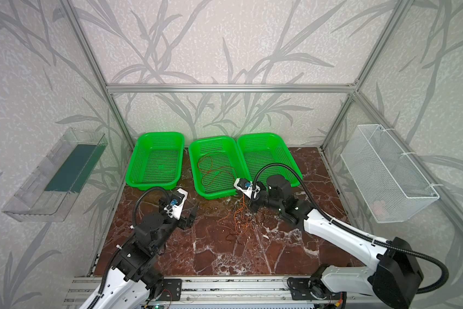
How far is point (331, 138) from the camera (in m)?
1.194
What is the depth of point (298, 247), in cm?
85.9
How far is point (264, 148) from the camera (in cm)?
121.1
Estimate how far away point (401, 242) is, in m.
0.436
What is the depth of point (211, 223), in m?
0.931
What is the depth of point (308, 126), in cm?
118.5
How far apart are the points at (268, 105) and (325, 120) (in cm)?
35.0
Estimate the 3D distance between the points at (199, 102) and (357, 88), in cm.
77.1
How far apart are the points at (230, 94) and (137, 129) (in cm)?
57.5
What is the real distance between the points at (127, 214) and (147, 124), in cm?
50.7
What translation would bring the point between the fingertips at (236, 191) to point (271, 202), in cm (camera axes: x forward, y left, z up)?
-12.6, -10.2, -2.0
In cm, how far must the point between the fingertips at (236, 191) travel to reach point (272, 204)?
16.9
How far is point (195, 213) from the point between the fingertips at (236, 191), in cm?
20.9
